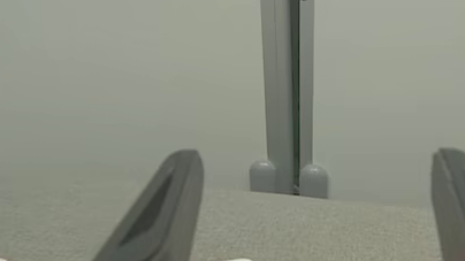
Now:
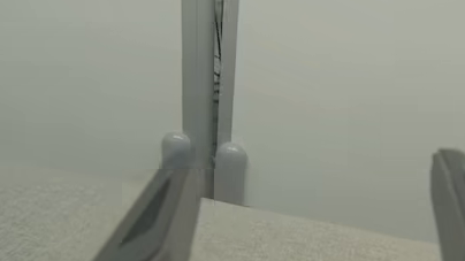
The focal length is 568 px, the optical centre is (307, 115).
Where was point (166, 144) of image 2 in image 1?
[253, 171]
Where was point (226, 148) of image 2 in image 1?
[308, 170]
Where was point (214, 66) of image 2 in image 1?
[293, 97]
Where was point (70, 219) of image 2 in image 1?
[220, 215]
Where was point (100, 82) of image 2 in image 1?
[191, 122]
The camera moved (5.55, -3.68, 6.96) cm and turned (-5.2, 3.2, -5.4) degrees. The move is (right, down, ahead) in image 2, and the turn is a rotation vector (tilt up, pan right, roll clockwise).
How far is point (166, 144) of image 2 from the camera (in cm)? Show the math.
In image 1: (253, 171)
Lens distortion: small
Corrected for the turn = (253, 171) rotated by (5.2, -3.2, 5.4) degrees = (218, 113)
Disparity in x = 218 - 166 = 52 px
Pixels from centre = 218 - 307 = -89 px
Depth = (focal length * move right - pixels from centre * move ahead) / disparity = (568 * 5.55 - (-89) * 6.96) / 52 = (3152.4 - (-619.44)) / 52 = 3771.84 / 52 = 72.5 cm
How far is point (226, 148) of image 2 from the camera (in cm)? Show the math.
In image 1: (308, 170)
Lens distortion: small
Corrected for the turn = (308, 170) rotated by (5.2, -3.2, 5.4) degrees = (274, 117)
Disparity in x = 274 - 226 = 48 px
Pixels from centre = 274 - 307 = -33 px
Depth = (focal length * move right - pixels from centre * move ahead) / disparity = (568 * 5.55 - (-33) * 6.96) / 48 = (3152.4 - (-229.68)) / 48 = 3382.08 / 48 = 70.5 cm
